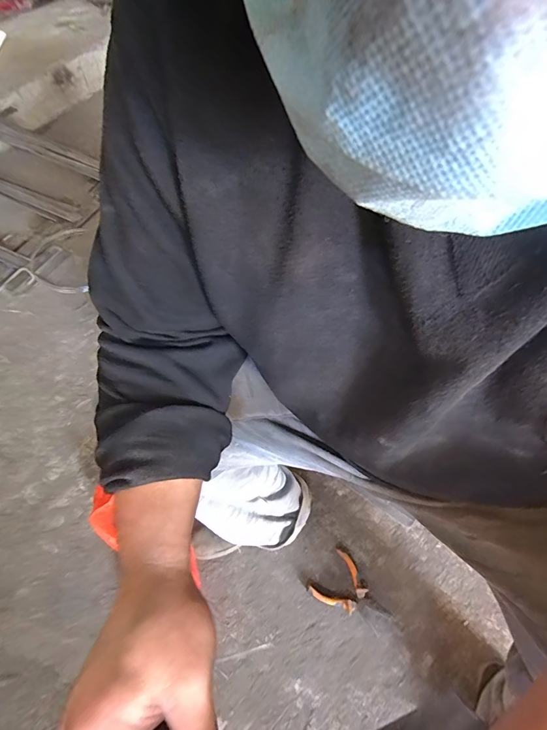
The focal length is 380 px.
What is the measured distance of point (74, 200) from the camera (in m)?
1.692

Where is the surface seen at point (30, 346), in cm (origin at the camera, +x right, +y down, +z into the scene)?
(-77.1, -5.9, 120.9)

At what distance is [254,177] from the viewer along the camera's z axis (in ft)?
0.712

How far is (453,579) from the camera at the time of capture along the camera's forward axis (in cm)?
73.9

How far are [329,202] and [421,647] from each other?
31.37 inches

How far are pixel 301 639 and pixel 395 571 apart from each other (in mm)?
221

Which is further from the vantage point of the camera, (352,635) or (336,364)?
(352,635)

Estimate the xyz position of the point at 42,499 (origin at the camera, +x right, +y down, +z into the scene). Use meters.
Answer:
(-0.549, 0.320, 0.904)

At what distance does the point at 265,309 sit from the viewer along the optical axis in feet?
0.898

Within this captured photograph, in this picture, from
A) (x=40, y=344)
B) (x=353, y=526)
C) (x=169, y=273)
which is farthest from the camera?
(x=40, y=344)

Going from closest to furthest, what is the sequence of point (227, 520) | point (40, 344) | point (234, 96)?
1. point (234, 96)
2. point (227, 520)
3. point (40, 344)

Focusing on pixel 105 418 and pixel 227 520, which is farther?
pixel 227 520

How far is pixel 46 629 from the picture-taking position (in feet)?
2.463

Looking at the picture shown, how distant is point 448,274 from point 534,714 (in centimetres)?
25.3

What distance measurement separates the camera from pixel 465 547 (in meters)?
0.410

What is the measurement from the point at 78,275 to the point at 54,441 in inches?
27.15

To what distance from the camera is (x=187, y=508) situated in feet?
0.999

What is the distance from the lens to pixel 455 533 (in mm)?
424

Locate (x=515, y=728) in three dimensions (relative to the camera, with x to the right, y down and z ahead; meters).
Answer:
(0.136, 0.203, 0.213)

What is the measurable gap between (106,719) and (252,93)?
34.2 centimetres

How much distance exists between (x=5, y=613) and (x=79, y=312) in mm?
838

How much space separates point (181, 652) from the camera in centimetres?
22.9

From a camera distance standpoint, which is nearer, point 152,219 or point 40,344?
point 152,219
